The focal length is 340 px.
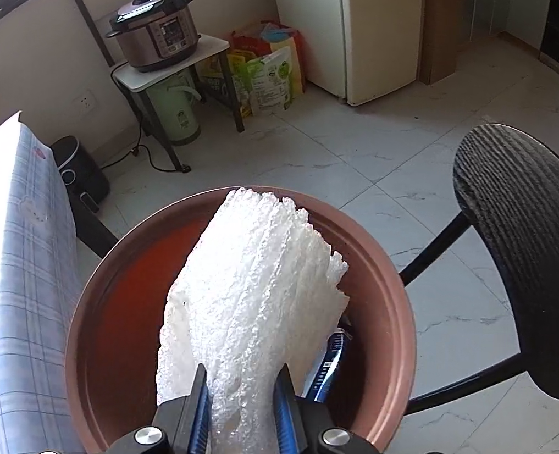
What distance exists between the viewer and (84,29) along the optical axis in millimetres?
1041

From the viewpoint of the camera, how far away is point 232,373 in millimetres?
91

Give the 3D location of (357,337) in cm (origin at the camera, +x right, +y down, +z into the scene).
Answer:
(6.6, 8.9, 26.7)

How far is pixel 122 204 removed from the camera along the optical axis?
1300 millimetres

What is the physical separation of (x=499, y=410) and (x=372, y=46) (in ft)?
4.472

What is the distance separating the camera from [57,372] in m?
0.227

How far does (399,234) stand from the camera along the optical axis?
1.065m

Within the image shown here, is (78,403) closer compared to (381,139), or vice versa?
(78,403)

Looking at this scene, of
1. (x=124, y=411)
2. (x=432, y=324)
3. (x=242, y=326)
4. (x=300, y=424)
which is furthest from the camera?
(x=432, y=324)

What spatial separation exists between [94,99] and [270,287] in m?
1.541

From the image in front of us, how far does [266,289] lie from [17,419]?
0.222 m

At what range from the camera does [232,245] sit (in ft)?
0.375

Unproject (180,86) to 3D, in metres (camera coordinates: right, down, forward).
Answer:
(-0.385, -0.594, 1.276)

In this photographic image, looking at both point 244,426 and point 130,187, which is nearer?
point 244,426

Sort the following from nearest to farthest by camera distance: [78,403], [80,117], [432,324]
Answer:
1. [78,403]
2. [432,324]
3. [80,117]

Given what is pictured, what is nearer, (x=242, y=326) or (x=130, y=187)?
(x=242, y=326)

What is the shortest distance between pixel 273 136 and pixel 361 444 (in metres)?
1.408

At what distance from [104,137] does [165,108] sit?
16.01 inches

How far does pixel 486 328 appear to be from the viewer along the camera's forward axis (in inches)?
33.25

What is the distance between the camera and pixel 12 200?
0.311m

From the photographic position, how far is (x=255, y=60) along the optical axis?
1281 mm

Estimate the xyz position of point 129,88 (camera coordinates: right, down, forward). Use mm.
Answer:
(-490, -500, 1020)

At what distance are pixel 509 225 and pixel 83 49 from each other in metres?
1.497
